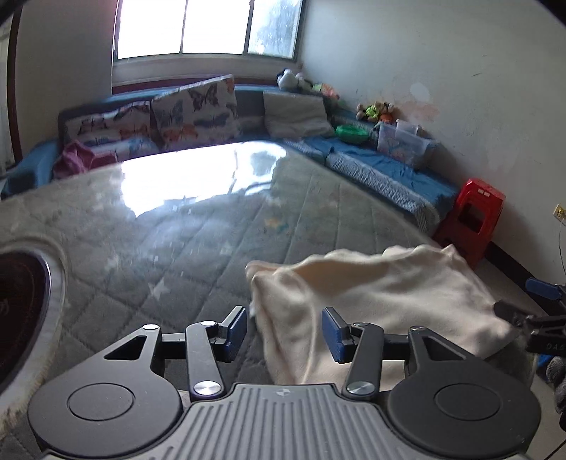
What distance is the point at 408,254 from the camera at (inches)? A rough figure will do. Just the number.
11
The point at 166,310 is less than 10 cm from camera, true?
no
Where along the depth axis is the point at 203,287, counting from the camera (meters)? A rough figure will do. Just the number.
0.23
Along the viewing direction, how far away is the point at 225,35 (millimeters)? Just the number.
1975
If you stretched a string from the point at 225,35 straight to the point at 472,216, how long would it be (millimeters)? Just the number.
2758
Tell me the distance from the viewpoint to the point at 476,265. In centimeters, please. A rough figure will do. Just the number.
140
